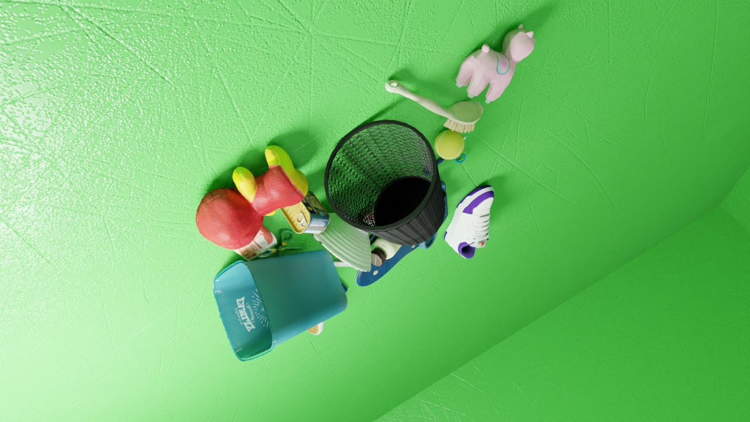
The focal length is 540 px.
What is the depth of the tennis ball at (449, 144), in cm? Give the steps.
Opposite edges: (433, 145), (464, 145)
Real size across the line of sight ~ 6.8 cm
Size in pixels = 464 - 433 = 31 px
Distance = focal length * real size / size in pixels = 540 * 6.8 / 31 = 118.5 cm
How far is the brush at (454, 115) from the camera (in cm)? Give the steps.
Opposite edges: (385, 89), (482, 115)
Real size across the line of sight ~ 19.8 cm
Size in pixels = sqrt((482 - 385)**2 + (115 - 89)**2) = 100 px
Distance = focal length * real size / size in pixels = 540 * 19.8 / 100 = 106.9 cm
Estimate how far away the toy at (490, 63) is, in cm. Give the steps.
Opposite edges: (521, 24), (469, 97)
Real size across the line of sight ~ 17.5 cm
Size in pixels = sqrt((521 - 469)**2 + (97 - 24)**2) = 90 px
Distance = focal length * real size / size in pixels = 540 * 17.5 / 90 = 105.0 cm
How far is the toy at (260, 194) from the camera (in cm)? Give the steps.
Opposite edges: (203, 237), (293, 163)
Real size across the line of sight ~ 21.1 cm
Size in pixels = sqrt((293 - 203)**2 + (237 - 163)**2) = 117 px
Distance = focal length * real size / size in pixels = 540 * 21.1 / 117 = 97.4 cm
